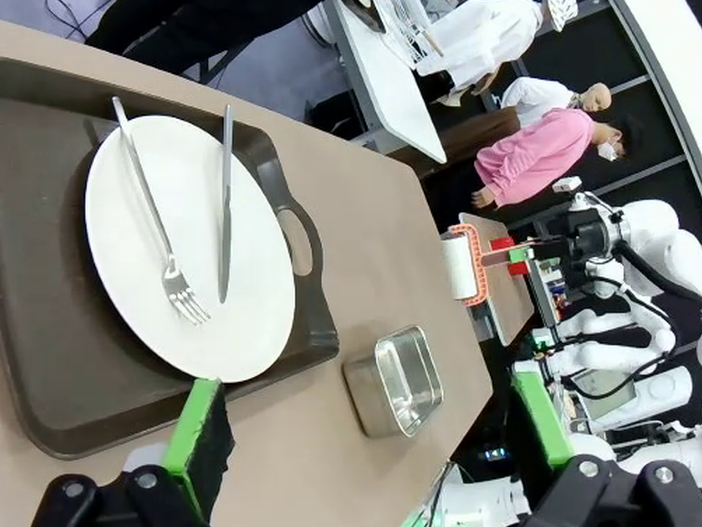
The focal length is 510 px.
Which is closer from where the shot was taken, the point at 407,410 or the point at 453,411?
the point at 407,410

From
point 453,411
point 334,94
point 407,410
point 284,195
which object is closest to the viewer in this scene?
point 284,195

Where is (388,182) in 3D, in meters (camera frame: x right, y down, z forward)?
(0.076, -0.166, 1.031)

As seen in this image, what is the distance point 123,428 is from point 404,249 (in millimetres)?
727

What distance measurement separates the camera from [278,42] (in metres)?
2.850

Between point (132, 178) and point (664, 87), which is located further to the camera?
point (664, 87)

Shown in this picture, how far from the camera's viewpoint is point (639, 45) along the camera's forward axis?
3.824 meters

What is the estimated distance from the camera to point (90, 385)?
1.030 feet

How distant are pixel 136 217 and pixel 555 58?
4821 millimetres

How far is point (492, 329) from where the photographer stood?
2.012 meters

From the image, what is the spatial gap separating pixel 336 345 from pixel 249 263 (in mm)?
145

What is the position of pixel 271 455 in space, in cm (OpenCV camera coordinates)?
(-7.5, 18.1, 45.3)

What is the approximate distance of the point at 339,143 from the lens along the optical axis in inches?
34.55

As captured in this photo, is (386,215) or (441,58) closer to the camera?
(386,215)

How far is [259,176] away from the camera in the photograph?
58.8 centimetres

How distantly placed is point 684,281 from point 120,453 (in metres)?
0.833

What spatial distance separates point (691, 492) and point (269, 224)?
504mm

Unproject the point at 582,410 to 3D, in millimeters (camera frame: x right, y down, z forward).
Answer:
(1460, 940, 2905)

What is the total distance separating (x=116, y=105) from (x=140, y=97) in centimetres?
3.6

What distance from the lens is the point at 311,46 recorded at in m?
3.286

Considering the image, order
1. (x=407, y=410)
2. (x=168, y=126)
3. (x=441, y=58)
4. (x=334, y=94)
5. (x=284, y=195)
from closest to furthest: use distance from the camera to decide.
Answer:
(x=168, y=126) → (x=284, y=195) → (x=407, y=410) → (x=441, y=58) → (x=334, y=94)

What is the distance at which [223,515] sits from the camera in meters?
0.373

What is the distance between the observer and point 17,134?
0.317 m
